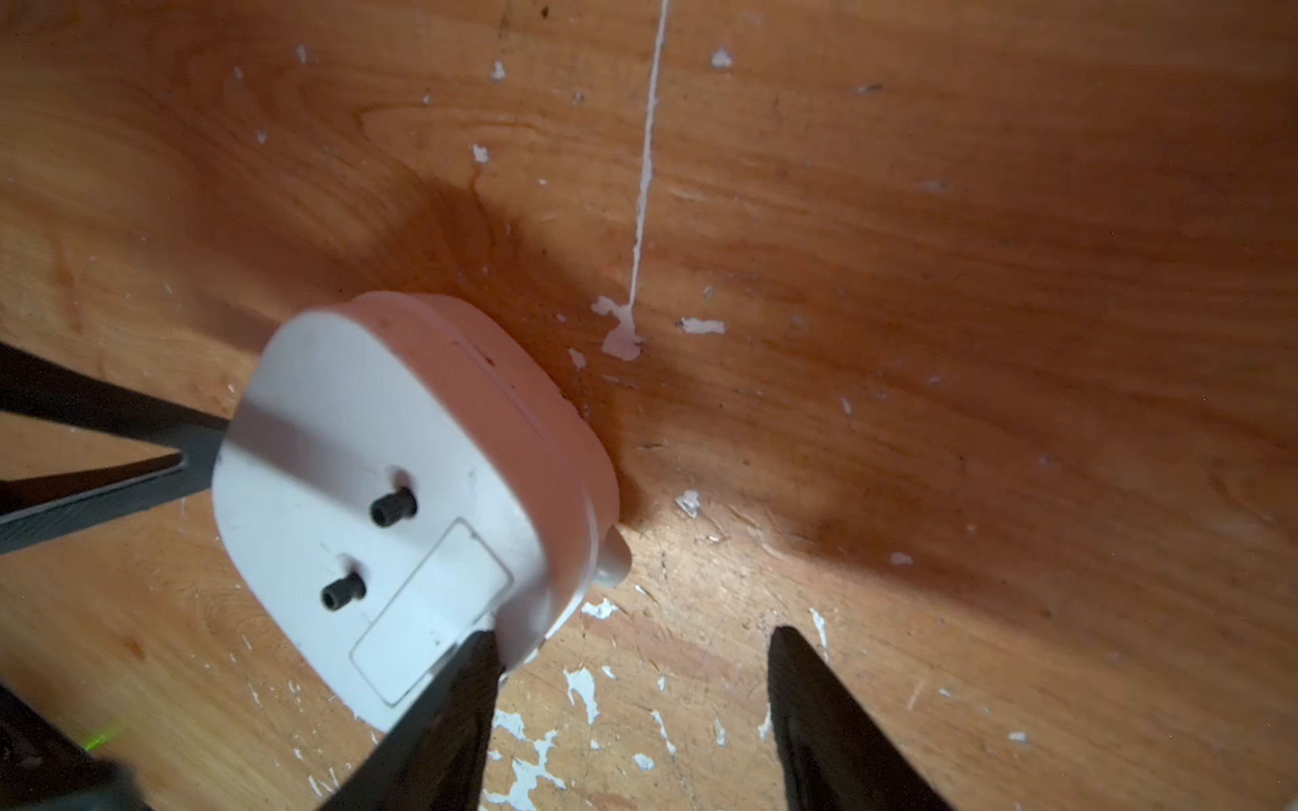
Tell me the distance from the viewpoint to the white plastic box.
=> 9.9 cm
